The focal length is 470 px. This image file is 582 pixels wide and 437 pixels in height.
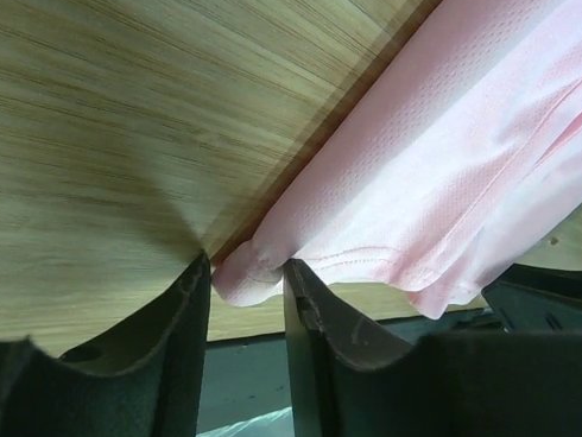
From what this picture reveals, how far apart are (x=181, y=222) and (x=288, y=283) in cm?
3.3

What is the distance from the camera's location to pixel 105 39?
75mm

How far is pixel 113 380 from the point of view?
4.2 centimetres

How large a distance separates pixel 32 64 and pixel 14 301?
7.0 cm

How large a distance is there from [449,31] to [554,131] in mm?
97

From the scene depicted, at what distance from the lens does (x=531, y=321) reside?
0.29m

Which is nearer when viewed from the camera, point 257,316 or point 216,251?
point 216,251

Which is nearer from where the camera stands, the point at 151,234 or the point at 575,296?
the point at 151,234

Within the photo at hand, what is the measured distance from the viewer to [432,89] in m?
0.12

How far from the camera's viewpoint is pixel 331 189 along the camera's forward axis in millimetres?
132

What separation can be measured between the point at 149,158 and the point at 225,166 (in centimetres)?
2.1

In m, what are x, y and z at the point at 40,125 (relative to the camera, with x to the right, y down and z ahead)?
(-0.045, -0.017, 0.081)

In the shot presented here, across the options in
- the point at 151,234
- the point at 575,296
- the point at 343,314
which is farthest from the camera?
the point at 575,296

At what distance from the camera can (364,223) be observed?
0.17 metres

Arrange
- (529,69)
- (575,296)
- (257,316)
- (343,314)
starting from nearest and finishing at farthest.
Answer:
(343,314)
(529,69)
(257,316)
(575,296)

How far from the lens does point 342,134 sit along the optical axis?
0.13 metres

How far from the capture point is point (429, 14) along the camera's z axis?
11.1 centimetres

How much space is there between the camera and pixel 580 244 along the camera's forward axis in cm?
48.8

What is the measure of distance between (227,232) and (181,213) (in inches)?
0.88

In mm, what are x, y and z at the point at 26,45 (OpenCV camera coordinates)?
(-41, -27, 69)

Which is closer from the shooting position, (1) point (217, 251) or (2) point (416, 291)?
(1) point (217, 251)

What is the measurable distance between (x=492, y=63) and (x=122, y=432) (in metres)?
0.11

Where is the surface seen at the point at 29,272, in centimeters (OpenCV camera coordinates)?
(-6.4, 1.3, 10.9)
